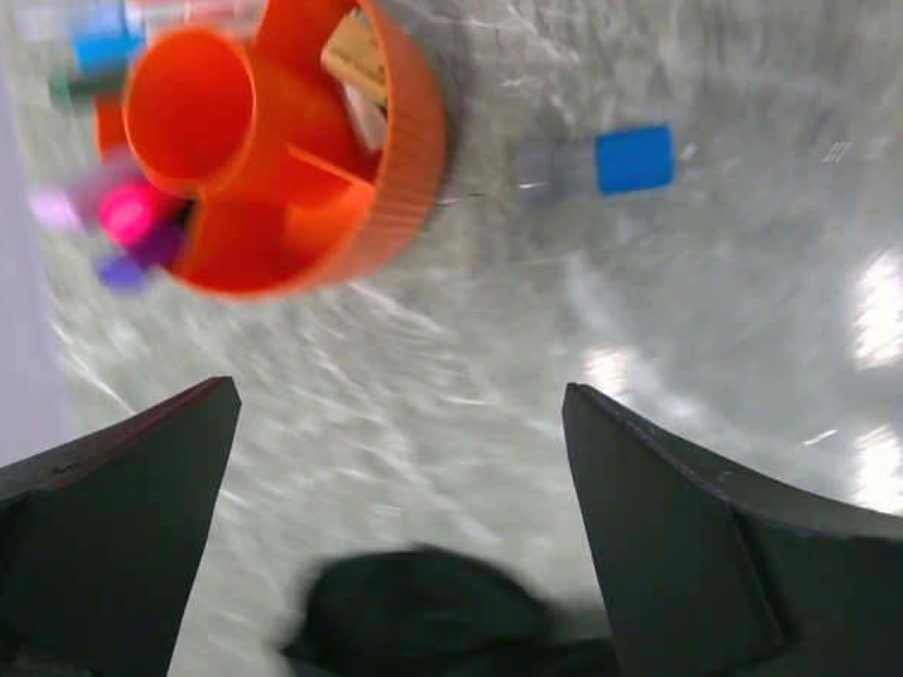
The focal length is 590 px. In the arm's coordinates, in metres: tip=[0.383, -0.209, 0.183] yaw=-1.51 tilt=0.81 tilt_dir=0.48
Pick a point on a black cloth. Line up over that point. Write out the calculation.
Black cloth: at (415, 614)
Where the gripper would land: (543, 313)
Gap right in the image ≈ -0.062 m
Gap up in the image ≈ -0.177 m
Image right, in the arm's axes = (cos(yaw), sin(yaw)) = (cos(-1.51), sin(-1.51)) = (0.061, -0.998)
Image up, in the arm's axes = (-sin(yaw), cos(yaw)) = (0.998, 0.061)
Move = gap right × image right + gap up × image up = -0.062 × (0.061, -0.998) + (-0.177) × (0.998, 0.061) = (-0.180, 0.051) m
Target = tip + move = (0.383, -0.209) + (-0.180, 0.051) = (0.203, -0.158) m
Length of the move = √((-0.180)² + 0.051²) = 0.187 m
Lined up before moving (within 0.02 m)? 0.187 ≥ 0.02, so no
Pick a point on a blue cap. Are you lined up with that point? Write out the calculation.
Blue cap: at (635, 161)
Where the gripper would land: (543, 313)
Gap right in the image ≈ 0.042 m
Gap up in the image ≈ 0.073 m
Image right, in the arm's axes = (cos(yaw), sin(yaw)) = (cos(-1.51), sin(-1.51)) = (0.061, -0.998)
Image up, in the arm's axes = (-sin(yaw), cos(yaw)) = (0.998, 0.061)
Move = gap right × image right + gap up × image up = 0.042 × (0.061, -0.998) + 0.073 × (0.998, 0.061) = (0.075, -0.037) m
Target = tip + move = (0.383, -0.209) + (0.075, -0.037) = (0.458, -0.246) m
Length of the move = √(0.075² + (-0.037)²) = 0.084 m
Lined up (within 0.02 m)? 0.084 ≥ 0.02, so no
